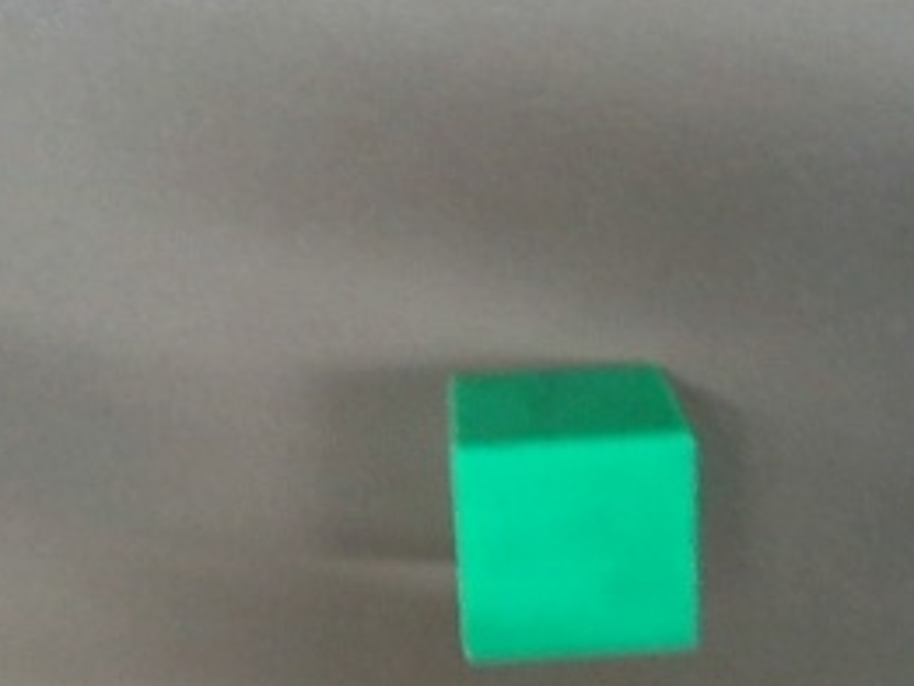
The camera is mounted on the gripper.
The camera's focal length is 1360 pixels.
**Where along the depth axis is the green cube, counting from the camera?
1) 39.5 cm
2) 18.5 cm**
2

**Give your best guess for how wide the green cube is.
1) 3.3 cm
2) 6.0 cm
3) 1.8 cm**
1

